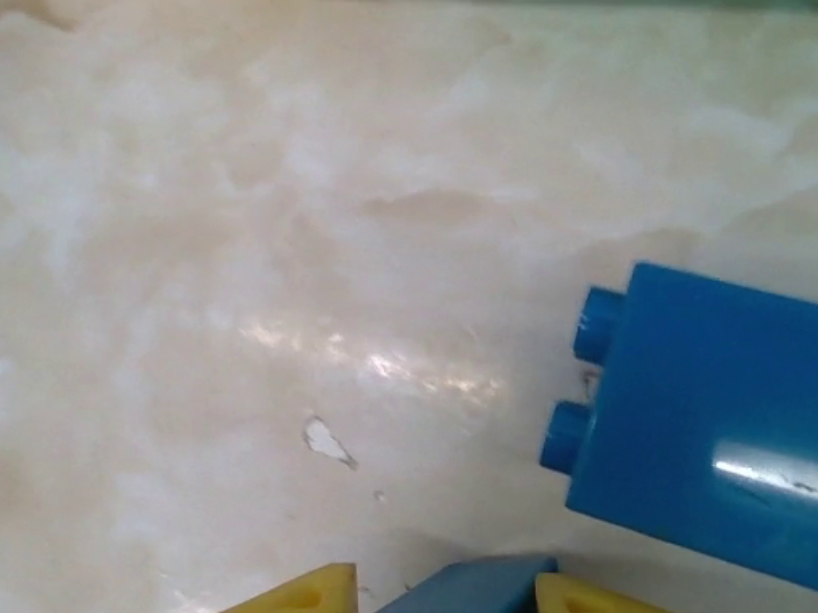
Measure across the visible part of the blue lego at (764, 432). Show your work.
Actual span ~ 3.1 cm
Edges: (744, 566), (785, 298)
Apparent span = sqrt((785 - 744)**2 + (566 - 298)**2) = 271 px
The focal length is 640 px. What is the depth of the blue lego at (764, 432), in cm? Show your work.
Depth = focal length * actual span / apparent span = 640 * 3.1 / 271 = 7.3 cm
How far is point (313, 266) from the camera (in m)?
0.12
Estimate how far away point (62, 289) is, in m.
0.13
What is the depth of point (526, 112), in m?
0.11
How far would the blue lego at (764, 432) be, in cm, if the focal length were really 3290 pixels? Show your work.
Depth = focal length * actual span / apparent span = 3290 * 3.1 / 271 = 37.6 cm
